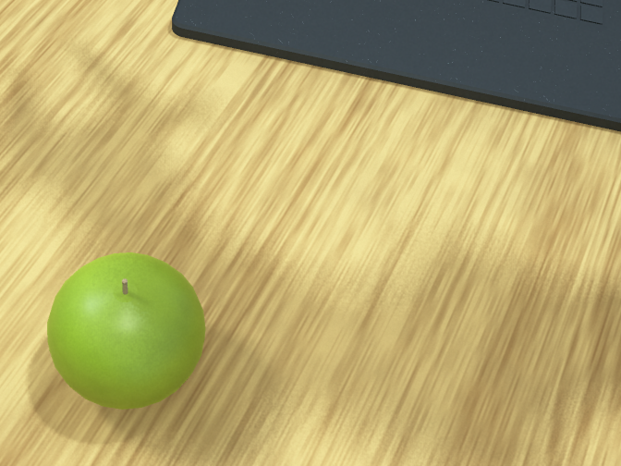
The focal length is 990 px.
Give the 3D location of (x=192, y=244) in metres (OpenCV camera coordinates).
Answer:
(-0.069, 0.007, 0.579)

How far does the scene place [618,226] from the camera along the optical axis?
627mm

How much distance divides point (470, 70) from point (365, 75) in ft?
0.235

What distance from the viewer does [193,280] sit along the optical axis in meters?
0.565

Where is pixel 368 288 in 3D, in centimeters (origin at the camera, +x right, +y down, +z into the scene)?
(3.4, 3.3, 57.7)

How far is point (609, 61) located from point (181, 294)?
377 mm

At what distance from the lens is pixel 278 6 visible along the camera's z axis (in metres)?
0.689

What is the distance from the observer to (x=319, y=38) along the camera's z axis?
2.215ft

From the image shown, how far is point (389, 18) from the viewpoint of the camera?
2.281ft

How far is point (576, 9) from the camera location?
724 millimetres

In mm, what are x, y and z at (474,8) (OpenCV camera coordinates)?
(118, -161, 712)

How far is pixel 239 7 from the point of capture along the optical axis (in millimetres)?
683

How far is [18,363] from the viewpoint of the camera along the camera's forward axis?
0.522 m

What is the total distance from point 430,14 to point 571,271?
217mm

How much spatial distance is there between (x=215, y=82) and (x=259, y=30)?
50 mm

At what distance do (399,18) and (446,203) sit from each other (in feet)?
0.504

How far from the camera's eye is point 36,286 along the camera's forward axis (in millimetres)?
550

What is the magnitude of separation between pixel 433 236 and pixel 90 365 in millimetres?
235
